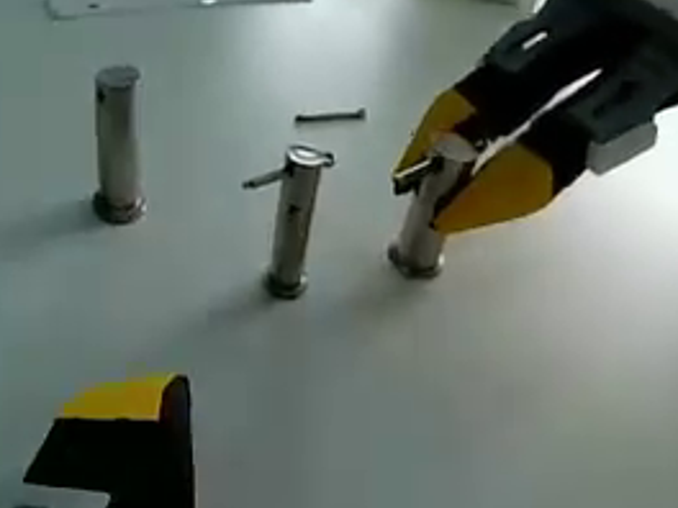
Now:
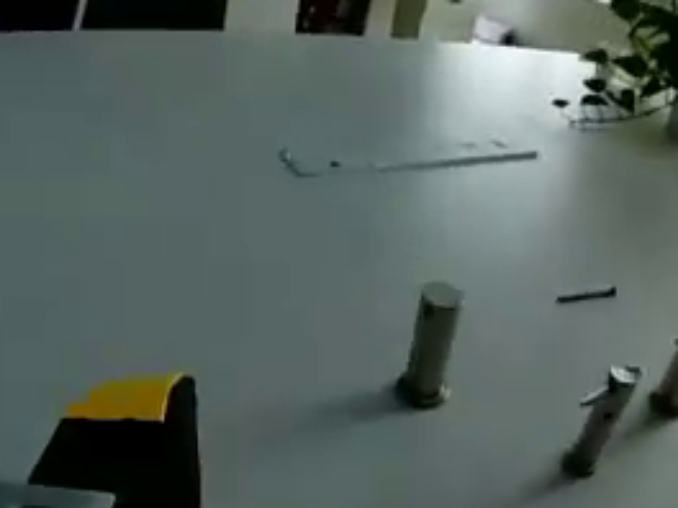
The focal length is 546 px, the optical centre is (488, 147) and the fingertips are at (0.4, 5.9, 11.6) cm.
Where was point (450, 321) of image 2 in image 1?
[127, 106]
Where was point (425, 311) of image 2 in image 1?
[99, 97]
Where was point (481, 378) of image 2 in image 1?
[182, 190]
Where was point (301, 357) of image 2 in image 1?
[10, 178]
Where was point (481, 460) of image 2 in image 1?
[176, 279]
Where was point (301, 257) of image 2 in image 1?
[36, 88]
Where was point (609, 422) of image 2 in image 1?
[298, 220]
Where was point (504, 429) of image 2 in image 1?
[201, 245]
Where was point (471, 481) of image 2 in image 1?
[155, 299]
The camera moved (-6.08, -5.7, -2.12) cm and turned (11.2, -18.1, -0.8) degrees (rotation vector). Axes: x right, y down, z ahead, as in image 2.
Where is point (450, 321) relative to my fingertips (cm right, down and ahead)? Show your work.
Match in image 1: (127, 106)
Lens distortion: too large to triangulate
Estimated depth ≈ 23.5 cm
Right of the camera ≈ -1.7 cm
Down from the camera ≈ 7.8 cm
Offset = (right, down, depth) - fingertips = (-1.7, 7.8, 23.5) - (0.4, 5.9, 11.6) = (-2.1, 1.9, 11.9) cm
Is that point where the fingertips would close? no
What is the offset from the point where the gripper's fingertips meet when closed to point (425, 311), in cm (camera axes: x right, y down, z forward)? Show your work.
Match in image 1: (99, 97)
Lens distortion: too large to triangulate
Estimated depth ≈ 23.3 cm
Right of the camera ≈ -2.8 cm
Down from the camera ≈ 7.3 cm
Offset = (right, down, depth) - fingertips = (-2.8, 7.3, 23.3) - (0.4, 5.9, 11.6) = (-3.2, 1.4, 11.7) cm
Is that point where the fingertips would close? no
